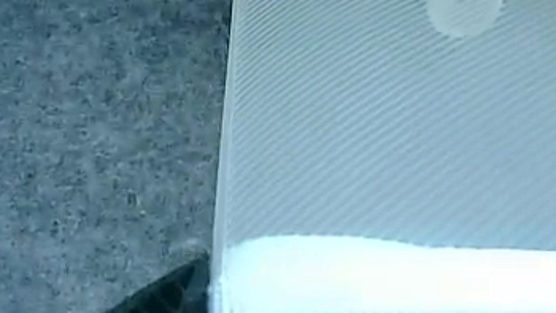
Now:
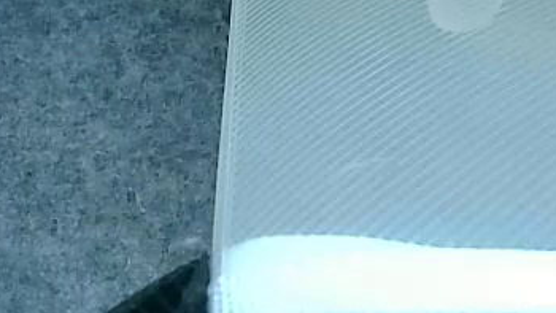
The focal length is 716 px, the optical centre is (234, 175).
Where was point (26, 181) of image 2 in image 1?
[27, 183]
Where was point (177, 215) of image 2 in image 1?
[177, 216]
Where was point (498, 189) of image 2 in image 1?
[497, 190]
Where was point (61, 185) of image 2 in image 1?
[61, 186]
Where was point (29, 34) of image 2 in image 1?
[30, 36]
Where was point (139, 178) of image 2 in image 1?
[139, 180]
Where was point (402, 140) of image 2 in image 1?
[402, 141]
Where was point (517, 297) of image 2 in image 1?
[515, 296]
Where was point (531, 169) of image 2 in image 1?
[530, 170]
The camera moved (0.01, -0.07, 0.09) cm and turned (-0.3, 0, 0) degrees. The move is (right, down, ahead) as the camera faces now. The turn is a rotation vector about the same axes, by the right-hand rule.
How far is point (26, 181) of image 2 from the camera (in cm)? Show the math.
Same point in image 1: (27, 183)
Lens distortion: small
With the camera's turn undone = (27, 183) rotated by (0.3, 0, 0) degrees = (27, 179)
Shift in y = 179 - 181 = -2 px, too small to triangulate
Estimated depth: about 26.8 cm
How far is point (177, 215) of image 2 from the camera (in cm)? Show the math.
Same point in image 1: (177, 216)
Lens distortion: small
With the camera's turn undone = (177, 216) rotated by (0.3, 0, 0) degrees = (177, 212)
Shift in y = 212 - 215 = -3 px, too small to triangulate
Estimated depth: about 26.4 cm
